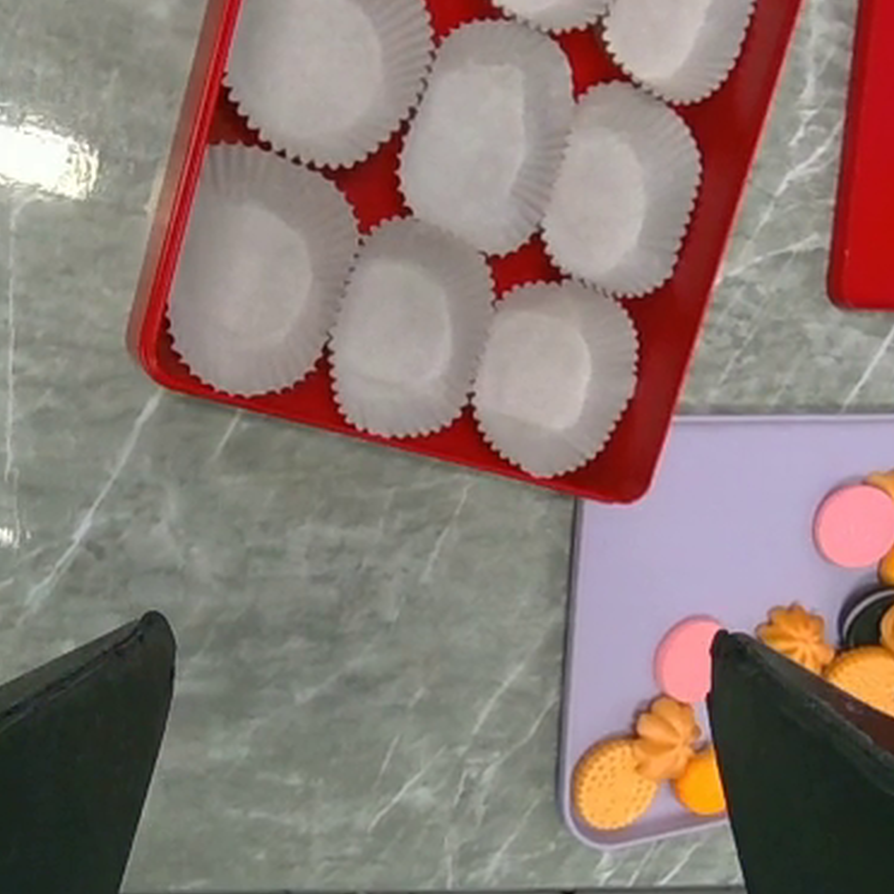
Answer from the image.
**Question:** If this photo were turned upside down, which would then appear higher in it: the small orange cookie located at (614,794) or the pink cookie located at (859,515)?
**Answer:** the small orange cookie

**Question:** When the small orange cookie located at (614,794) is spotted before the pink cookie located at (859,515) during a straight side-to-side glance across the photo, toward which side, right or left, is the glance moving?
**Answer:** right

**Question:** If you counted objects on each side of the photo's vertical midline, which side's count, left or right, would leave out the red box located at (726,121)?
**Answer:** left

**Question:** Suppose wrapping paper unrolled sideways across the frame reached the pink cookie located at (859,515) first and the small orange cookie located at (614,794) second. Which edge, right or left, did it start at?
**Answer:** right

